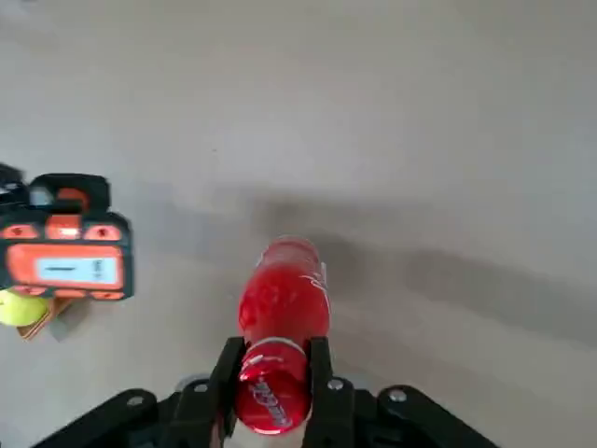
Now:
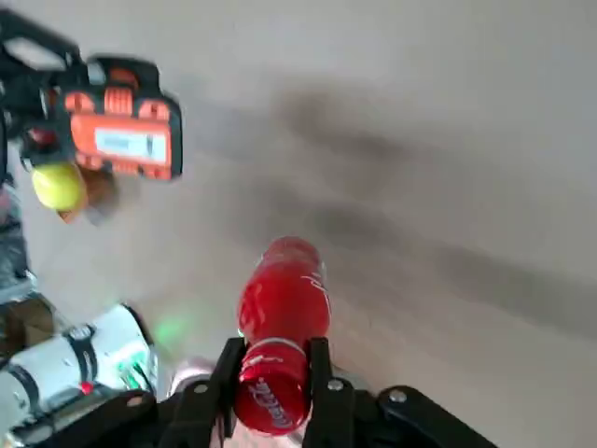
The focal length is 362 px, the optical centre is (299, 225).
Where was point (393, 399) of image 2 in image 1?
on the gripper
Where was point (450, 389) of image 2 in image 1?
out of view
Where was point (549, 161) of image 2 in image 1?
[527, 287]
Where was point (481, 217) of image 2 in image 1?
[470, 341]
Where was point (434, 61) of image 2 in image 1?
[405, 195]
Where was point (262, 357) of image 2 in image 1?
moved
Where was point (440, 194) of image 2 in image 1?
[427, 318]
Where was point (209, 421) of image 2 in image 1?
on the gripper
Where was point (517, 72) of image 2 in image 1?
[482, 206]
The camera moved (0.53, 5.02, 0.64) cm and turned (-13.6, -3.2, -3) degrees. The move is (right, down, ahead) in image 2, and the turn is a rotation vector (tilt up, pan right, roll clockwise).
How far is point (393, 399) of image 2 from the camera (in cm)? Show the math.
In image 1: it moves with the camera, so can't triangulate
Depth ≈ 10.0 cm
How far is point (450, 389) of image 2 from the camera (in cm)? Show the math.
In image 1: out of view, so can't triangulate
Depth ≈ 45.3 cm
